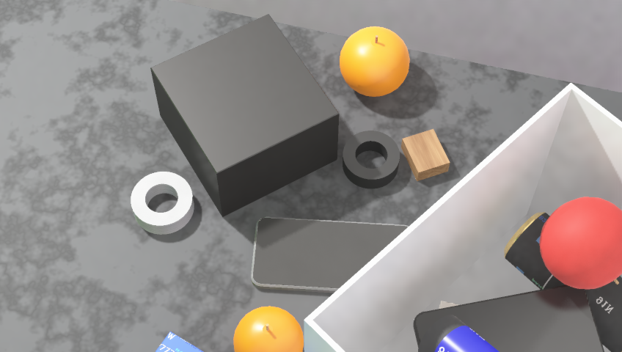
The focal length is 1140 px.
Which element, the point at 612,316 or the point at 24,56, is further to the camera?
the point at 24,56

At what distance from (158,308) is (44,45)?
334mm

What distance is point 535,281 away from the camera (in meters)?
0.972

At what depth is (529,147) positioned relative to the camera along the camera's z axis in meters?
0.951

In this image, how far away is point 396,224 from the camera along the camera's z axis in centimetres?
110.3

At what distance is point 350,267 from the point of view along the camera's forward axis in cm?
107.9

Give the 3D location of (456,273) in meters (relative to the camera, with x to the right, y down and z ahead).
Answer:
(0.135, 0.090, 1.061)

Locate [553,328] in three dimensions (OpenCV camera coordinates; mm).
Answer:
(197, 123, 925)

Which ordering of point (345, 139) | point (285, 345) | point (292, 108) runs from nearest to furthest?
point (285, 345)
point (292, 108)
point (345, 139)

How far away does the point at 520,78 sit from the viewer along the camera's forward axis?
47.11 inches

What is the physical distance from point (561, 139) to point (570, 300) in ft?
0.466

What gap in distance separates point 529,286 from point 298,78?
11.58 inches

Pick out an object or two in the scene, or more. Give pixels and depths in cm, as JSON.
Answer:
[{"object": "box", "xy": [246, 114], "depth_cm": 107.1}]

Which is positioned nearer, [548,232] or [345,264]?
[548,232]

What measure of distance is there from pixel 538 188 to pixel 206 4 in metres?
0.852

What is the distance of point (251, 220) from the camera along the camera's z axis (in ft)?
3.651

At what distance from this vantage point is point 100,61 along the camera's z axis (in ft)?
3.958

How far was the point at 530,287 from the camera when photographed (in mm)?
1075
